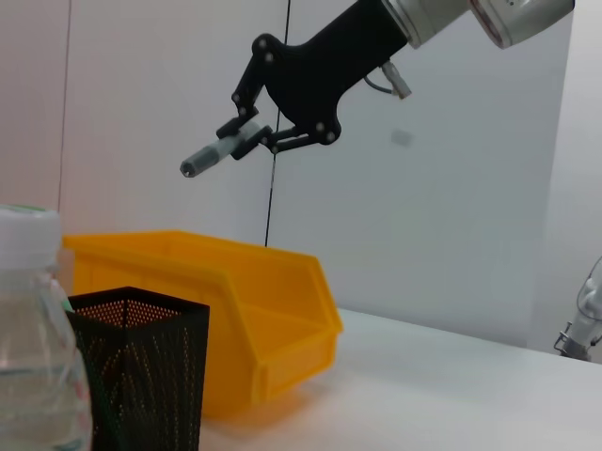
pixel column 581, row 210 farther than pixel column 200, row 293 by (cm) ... 176
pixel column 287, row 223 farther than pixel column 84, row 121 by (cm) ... 32
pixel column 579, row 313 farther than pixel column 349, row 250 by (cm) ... 85
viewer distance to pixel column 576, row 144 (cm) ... 219
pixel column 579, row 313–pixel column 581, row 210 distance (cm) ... 64
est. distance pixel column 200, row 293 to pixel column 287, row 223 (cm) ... 47
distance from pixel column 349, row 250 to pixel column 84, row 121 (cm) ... 42
